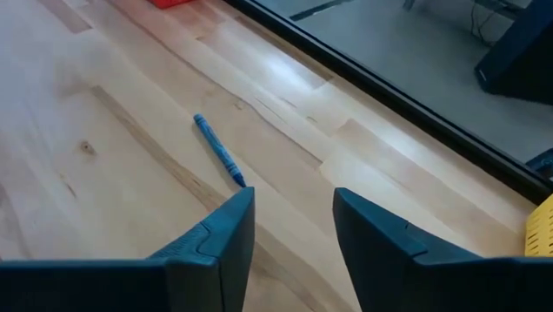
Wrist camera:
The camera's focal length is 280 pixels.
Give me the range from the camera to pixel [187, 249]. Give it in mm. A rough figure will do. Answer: Approx. 61 millimeters
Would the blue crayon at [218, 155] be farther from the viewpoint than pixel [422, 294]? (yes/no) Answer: Yes
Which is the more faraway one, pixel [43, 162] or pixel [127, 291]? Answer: Pixel [43, 162]
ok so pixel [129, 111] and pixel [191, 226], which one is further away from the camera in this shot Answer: Pixel [129, 111]
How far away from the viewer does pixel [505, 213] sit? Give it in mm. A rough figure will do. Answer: Approx. 273 millimeters
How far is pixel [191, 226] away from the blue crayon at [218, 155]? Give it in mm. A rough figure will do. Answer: Approx. 69 millimeters
